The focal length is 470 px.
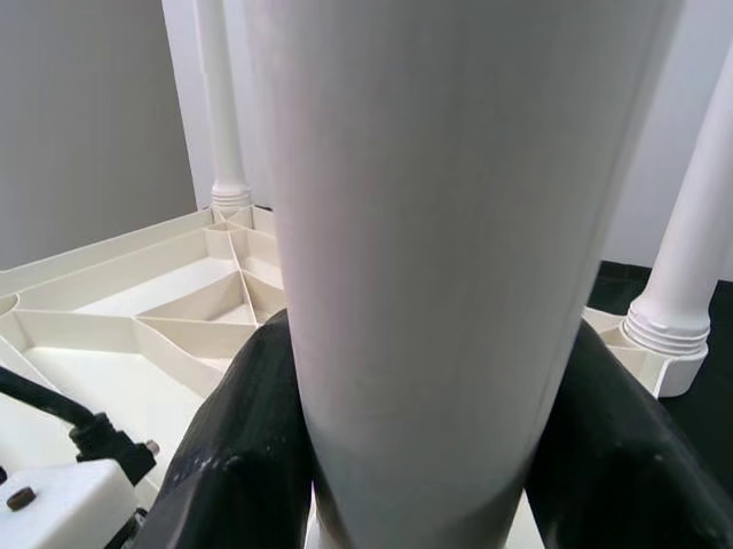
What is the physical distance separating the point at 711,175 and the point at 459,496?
29.6 cm

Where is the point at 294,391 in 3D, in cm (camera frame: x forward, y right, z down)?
(6.2, -1.0, 1.7)

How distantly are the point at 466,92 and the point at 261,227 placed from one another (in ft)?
1.75

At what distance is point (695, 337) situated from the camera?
304 millimetres

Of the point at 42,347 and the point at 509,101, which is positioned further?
the point at 42,347

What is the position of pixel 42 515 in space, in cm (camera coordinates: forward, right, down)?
(10.3, -7.3, 5.6)

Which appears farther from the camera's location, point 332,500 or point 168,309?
point 168,309

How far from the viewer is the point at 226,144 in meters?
0.53

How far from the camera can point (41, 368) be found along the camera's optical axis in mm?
317

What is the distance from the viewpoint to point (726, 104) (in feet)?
0.84

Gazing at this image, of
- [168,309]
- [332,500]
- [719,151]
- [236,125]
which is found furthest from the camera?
[236,125]

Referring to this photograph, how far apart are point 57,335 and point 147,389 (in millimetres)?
101

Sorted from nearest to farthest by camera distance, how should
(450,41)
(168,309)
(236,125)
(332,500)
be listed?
1. (450,41)
2. (332,500)
3. (168,309)
4. (236,125)

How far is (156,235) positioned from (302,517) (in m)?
0.50

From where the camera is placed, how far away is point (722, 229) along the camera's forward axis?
0.28m

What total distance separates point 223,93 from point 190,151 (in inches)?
10.23

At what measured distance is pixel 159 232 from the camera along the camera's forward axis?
505 mm

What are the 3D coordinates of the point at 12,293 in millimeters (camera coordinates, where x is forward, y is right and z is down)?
(388, -301, 23)

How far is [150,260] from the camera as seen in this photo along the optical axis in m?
0.47

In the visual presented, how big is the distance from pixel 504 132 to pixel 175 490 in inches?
2.18

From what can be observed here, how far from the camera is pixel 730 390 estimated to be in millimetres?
330

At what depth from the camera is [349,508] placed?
6.3 centimetres
